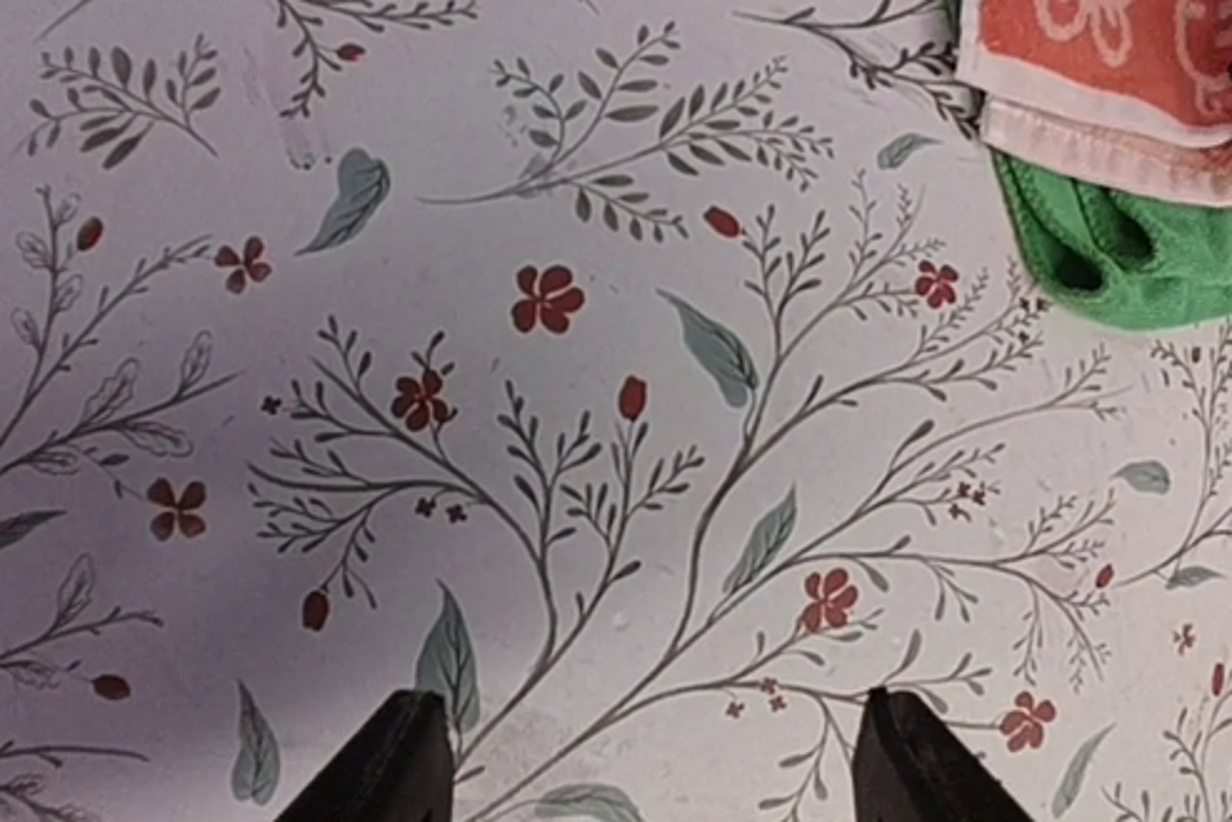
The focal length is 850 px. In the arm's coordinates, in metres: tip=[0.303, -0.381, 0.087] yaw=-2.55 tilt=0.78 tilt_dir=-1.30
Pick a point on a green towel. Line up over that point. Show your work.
Green towel: pixel (1135, 263)
Where the gripper would land: (541, 654)
Offset right in the image ≈ 0.166 m
Offset up in the image ≈ 0.096 m
Image right, in the arm's axes = (cos(yaw), sin(yaw)) = (cos(-2.55), sin(-2.55)) = (-0.830, -0.558)
Image up, in the arm's axes = (-sin(yaw), cos(yaw)) = (0.558, -0.830)
Move = offset right · image right + offset up · image up = 0.166 · (-0.830, -0.558) + 0.096 · (0.558, -0.830) = (-0.084, -0.172) m
Goal = tip + move = (0.303, -0.381) + (-0.084, -0.172) = (0.219, -0.553) m
Distance to move = √((-0.084)² + (-0.172)²) = 0.191 m
Lined up to begin with (within 0.02 m)? 0.191 ≥ 0.02, so no
